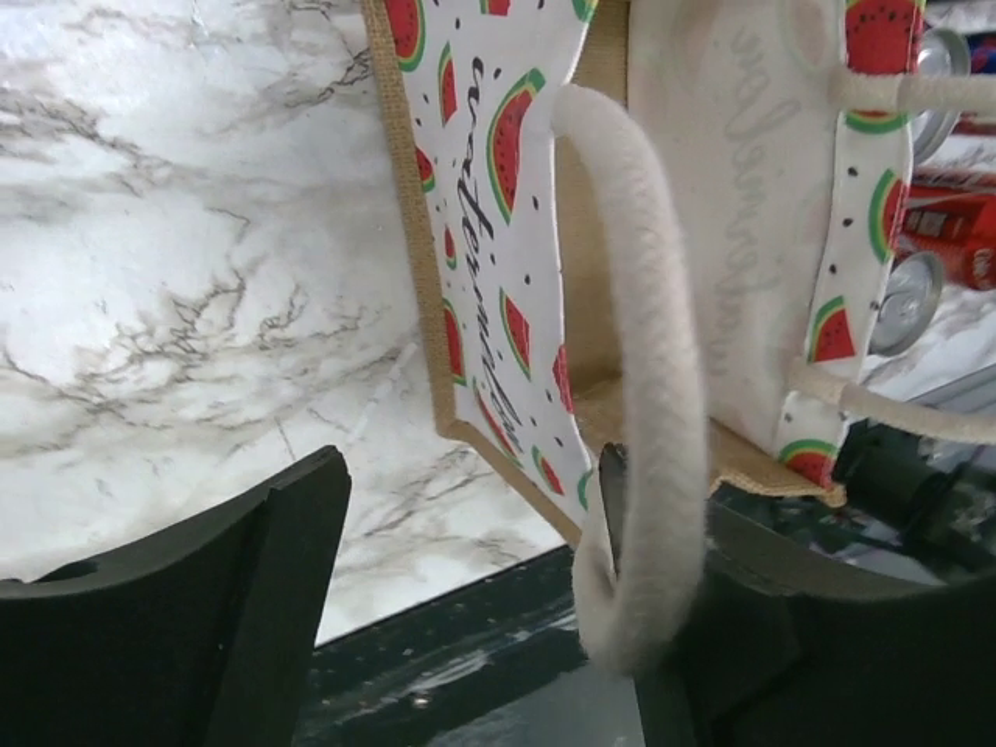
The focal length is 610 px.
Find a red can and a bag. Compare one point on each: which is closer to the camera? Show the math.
Red can: pixel (950, 221), depth ≈ 33.6 cm
Bag: pixel (783, 294), depth ≈ 25.2 cm
Compare the depths: 25.2 < 33.6
Closer to the camera: bag
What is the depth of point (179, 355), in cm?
27.1
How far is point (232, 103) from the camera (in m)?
0.244
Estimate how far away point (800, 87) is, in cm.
21.4
